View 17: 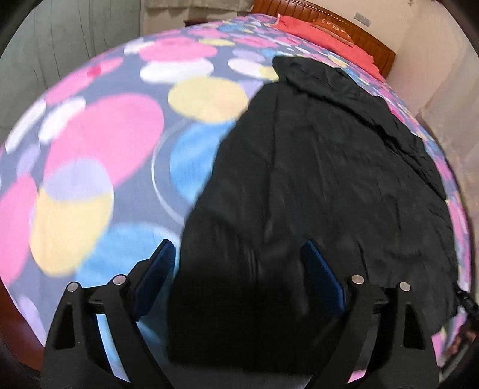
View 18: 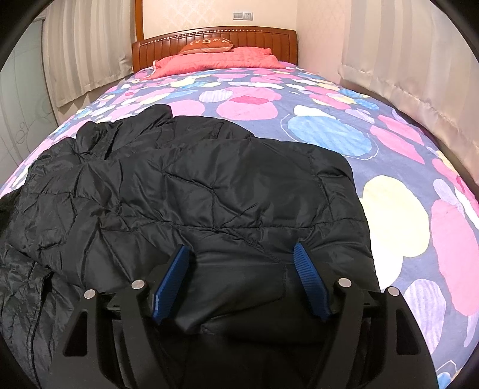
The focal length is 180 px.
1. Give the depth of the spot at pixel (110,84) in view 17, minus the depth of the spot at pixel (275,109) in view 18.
-12.4 cm
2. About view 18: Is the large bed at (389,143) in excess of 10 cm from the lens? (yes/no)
yes
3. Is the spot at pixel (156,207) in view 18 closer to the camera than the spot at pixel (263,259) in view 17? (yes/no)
no
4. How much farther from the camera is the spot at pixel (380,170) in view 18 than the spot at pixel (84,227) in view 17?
8.3 cm
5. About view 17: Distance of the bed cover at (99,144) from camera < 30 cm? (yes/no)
yes
